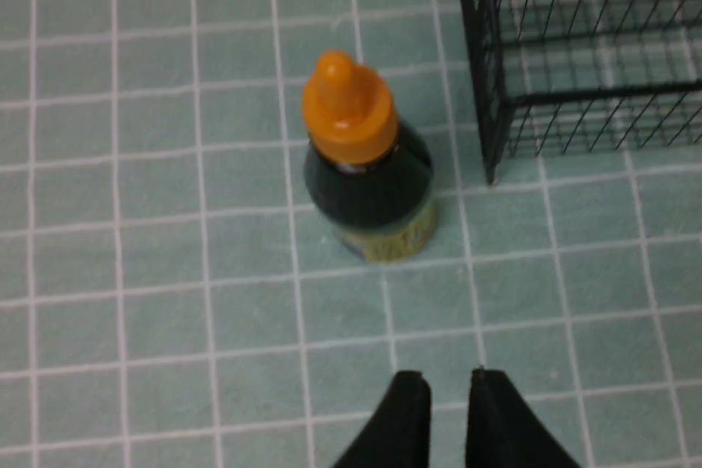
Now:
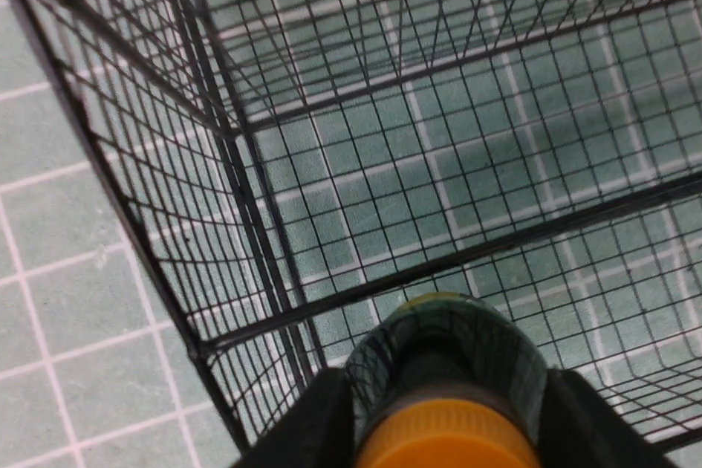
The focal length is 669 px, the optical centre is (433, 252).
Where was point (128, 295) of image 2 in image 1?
[351, 39]
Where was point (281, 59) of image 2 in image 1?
out of view
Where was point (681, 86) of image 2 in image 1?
out of view
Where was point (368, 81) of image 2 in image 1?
out of view
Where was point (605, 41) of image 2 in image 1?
out of view
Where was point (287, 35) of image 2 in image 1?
out of view
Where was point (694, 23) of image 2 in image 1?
out of view
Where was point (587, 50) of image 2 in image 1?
out of view
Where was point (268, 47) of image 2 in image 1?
out of view
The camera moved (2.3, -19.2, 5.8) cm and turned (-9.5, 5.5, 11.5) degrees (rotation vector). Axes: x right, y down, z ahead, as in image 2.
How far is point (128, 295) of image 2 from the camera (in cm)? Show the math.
Match in image 1: (351, 39)
Lens distortion: small
With the camera's turn undone = (351, 39) rotated by (9.5, -5.5, -11.5) degrees = (220, -66)
Disparity in y = -66 − 295 = -361 px
Pixels from centre = -66 − 252 = -318 px
Depth = (focal length × move down − pixels from centre × move ahead) ÷ disparity = (669 × (-19.2) − (-318) × 5.8) ÷ (-361) = (-12844.8 − (-1844.4)) ÷ (-361) = -11000.4 ÷ (-361) = 30.5 cm
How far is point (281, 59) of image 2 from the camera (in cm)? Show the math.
Match in image 1: out of view, so can't triangulate
Depth ≈ 31.0 cm
